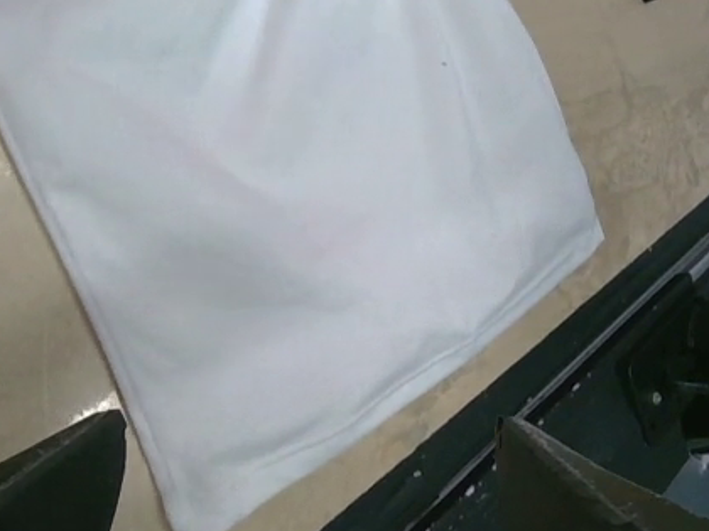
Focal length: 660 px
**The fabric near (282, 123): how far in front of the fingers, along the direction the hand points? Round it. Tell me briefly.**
That'd be 18 centimeters.

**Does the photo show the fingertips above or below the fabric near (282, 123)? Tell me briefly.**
In the photo, the fingertips are below the fabric near (282, 123).

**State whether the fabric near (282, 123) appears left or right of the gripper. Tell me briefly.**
Pretty sure it's left.

